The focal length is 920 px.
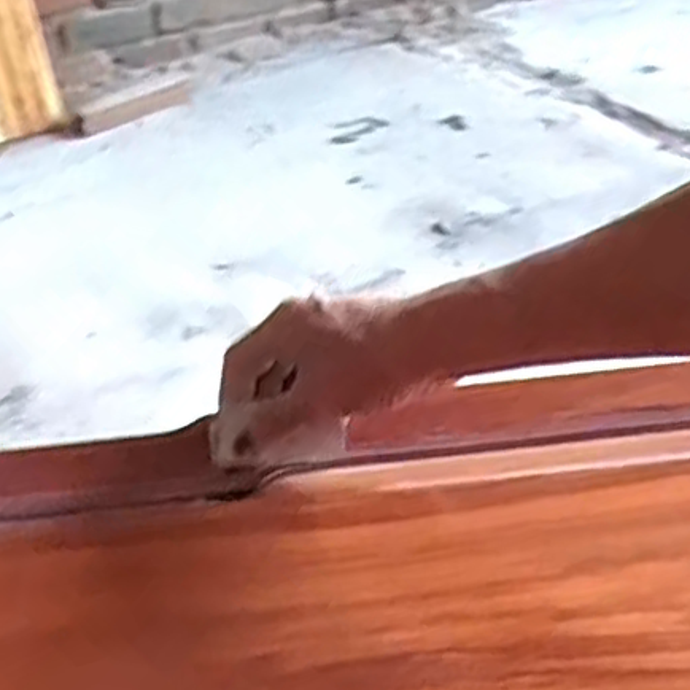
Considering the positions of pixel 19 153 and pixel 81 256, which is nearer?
pixel 81 256

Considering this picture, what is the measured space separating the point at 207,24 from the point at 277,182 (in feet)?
1.737

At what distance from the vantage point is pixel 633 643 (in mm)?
439

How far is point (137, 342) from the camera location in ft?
3.362

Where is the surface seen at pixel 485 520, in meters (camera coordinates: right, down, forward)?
(0.074, 0.093, 0.497)

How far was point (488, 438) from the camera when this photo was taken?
0.539m

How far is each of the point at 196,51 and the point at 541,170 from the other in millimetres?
740

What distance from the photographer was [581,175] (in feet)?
4.109

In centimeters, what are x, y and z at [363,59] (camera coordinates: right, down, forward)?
(3.2, -50.0, 159.6)

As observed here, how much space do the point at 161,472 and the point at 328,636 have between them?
0.141 metres

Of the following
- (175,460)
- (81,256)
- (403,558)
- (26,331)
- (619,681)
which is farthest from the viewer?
(81,256)

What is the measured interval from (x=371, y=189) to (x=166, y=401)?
48.9 cm

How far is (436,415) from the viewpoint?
1.810 feet

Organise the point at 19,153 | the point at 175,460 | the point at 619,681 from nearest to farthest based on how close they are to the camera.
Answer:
the point at 619,681 → the point at 175,460 → the point at 19,153

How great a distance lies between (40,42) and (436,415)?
1.177 m

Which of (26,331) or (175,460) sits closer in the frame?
(175,460)

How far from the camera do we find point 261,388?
52.1 cm

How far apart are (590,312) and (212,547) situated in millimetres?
226

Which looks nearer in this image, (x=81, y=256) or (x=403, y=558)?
(x=403, y=558)

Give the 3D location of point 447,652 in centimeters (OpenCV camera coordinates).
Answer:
(4.8, 14.4, 44.0)

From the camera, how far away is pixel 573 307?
40.4 cm

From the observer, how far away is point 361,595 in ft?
1.512

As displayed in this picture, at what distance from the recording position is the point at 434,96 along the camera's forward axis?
1.453m
